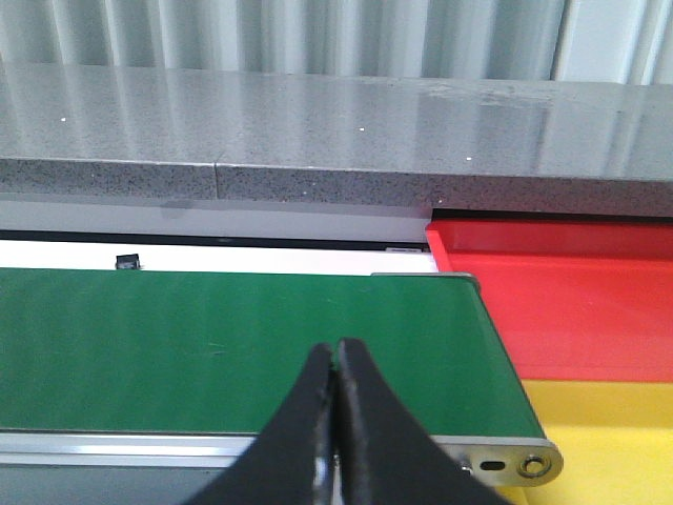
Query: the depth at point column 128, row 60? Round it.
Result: Looks like 43 in.
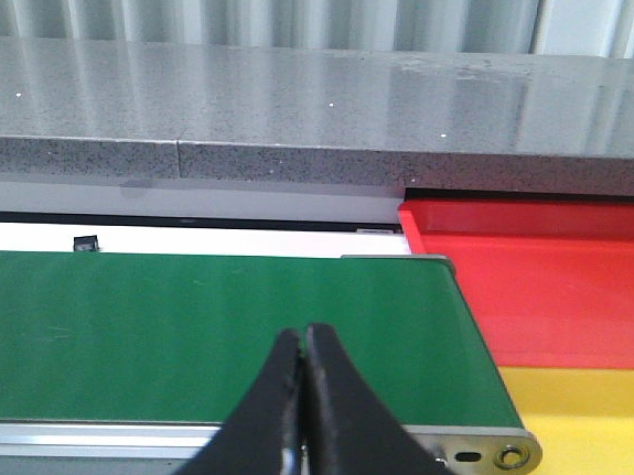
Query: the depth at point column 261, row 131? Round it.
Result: Looks like 22 in.
